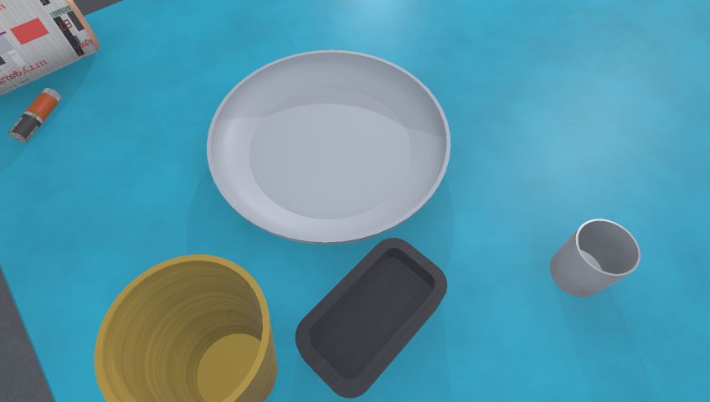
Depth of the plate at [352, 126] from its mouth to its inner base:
20 millimeters
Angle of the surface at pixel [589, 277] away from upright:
1°
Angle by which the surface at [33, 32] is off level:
59°
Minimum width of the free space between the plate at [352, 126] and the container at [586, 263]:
92 millimeters
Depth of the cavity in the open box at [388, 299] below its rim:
16 millimeters
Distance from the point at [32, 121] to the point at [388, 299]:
322 millimeters
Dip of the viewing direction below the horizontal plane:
59°
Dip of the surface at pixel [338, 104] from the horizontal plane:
0°
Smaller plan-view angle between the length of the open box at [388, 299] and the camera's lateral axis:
47°
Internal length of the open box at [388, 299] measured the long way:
83 millimeters
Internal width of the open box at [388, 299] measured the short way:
40 millimeters
